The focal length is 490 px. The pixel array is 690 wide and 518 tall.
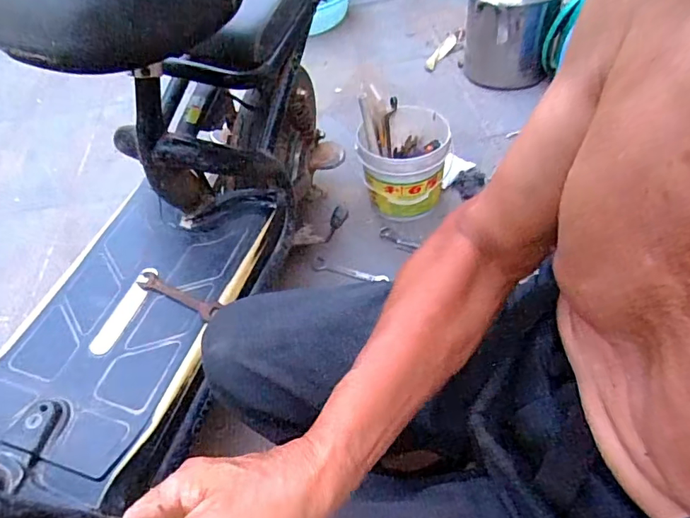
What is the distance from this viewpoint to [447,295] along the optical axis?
0.37 m

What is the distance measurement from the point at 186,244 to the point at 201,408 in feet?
0.80

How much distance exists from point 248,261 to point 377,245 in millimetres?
438

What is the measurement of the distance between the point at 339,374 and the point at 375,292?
0.09 m

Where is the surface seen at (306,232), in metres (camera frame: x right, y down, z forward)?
(-0.084, -0.058, 1.074)

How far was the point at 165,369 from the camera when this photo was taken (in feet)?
2.07

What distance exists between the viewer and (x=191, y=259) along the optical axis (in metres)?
0.73

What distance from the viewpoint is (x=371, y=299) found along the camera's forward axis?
48.8cm

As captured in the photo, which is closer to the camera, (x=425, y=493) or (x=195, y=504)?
(x=195, y=504)

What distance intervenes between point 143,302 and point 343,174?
533 millimetres

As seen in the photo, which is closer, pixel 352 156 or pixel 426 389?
pixel 426 389

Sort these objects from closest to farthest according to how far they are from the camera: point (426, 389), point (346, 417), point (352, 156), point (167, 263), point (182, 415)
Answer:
point (346, 417) < point (426, 389) < point (182, 415) < point (167, 263) < point (352, 156)

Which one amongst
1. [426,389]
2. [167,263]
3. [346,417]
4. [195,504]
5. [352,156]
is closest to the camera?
[195,504]

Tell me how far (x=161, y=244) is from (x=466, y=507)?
22.09 inches

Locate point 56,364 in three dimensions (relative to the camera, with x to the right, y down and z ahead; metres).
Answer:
(-0.366, 0.134, 0.625)

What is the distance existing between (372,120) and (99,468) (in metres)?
0.86

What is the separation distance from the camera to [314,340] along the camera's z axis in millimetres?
471

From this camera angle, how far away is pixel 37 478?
533mm

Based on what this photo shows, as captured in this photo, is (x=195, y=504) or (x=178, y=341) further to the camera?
(x=178, y=341)

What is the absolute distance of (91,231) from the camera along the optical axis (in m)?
1.30

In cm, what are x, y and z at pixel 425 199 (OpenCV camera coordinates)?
(18.6, -13.5, 113.0)

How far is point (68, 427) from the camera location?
0.57 metres

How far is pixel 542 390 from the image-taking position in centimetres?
41.7
